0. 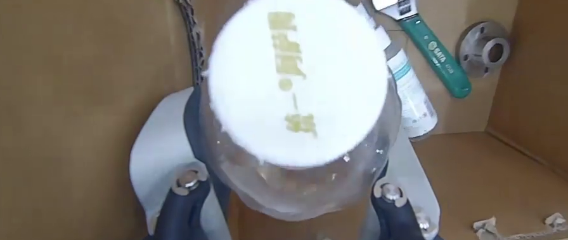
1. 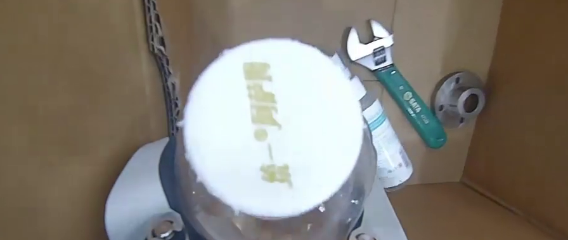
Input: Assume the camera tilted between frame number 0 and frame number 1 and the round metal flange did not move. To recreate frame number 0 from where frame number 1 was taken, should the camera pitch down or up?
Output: down
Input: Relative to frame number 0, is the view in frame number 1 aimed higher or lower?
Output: higher
